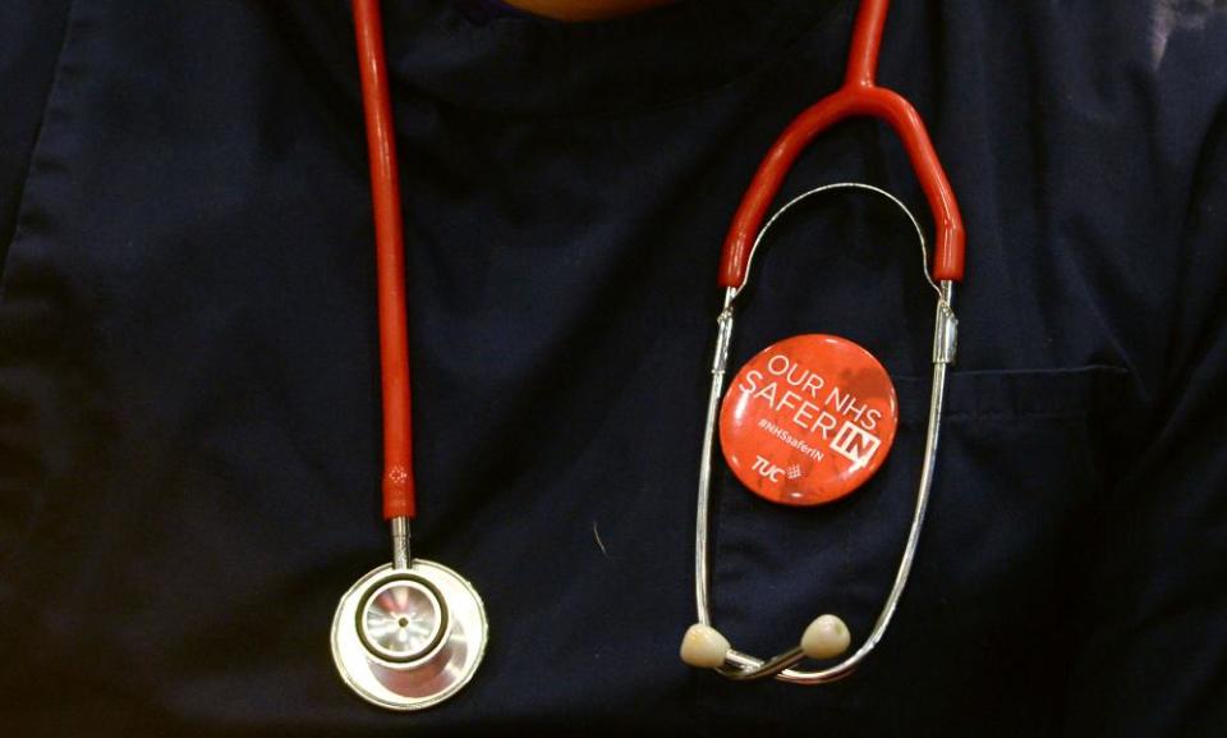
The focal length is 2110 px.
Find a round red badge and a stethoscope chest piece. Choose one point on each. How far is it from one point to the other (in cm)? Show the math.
Round red badge: pixel (808, 420), depth ≈ 63.5 cm
Stethoscope chest piece: pixel (409, 635), depth ≈ 62.9 cm
Offset in the image plane ≈ 13.5 cm
Depth offset = 63.5 - 62.9 = 0.6 cm
Straight-line distance = sqrt(offset in the image plane^2 + depth offset^2) = sqrt(13.5^2 + 0.6^2) = 13.5 cm
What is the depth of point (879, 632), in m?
0.611
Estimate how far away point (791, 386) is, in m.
0.637
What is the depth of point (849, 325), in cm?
64.7
